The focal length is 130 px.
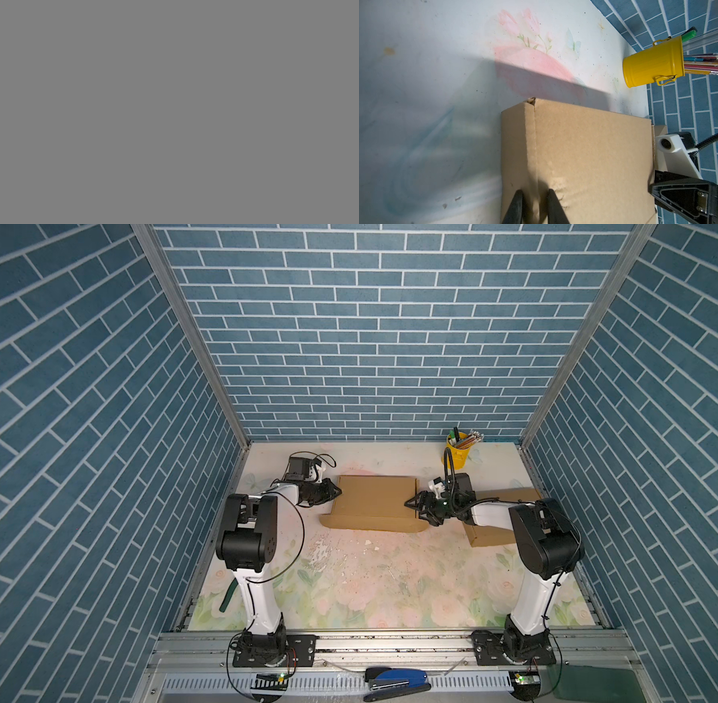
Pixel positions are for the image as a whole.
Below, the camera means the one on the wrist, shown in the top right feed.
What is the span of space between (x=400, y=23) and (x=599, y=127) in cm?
19.0

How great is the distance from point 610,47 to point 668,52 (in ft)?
0.438

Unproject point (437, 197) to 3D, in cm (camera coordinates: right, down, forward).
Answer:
(-7.2, 5.3, 9.5)

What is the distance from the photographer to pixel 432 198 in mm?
93

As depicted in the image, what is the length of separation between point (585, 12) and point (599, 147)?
268mm

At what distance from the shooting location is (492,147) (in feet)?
0.402

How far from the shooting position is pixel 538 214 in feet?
0.275

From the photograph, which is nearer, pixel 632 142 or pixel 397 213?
pixel 397 213

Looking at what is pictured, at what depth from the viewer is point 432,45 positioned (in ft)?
0.325

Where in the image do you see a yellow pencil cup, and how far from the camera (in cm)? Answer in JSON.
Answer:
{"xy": [651, 61], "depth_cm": 33.3}

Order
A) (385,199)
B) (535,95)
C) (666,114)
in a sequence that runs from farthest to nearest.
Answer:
(666,114) → (535,95) → (385,199)

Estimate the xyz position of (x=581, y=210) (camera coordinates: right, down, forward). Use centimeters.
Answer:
(4.3, 7.4, 11.3)

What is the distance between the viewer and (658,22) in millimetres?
405

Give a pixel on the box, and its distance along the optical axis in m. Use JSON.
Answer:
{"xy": [592, 155], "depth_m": 0.130}

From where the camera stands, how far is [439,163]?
3.81 inches

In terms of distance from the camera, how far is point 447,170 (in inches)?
3.92

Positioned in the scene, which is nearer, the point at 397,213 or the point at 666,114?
the point at 397,213

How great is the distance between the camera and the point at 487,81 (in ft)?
0.405

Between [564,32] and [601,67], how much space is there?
0.138 m
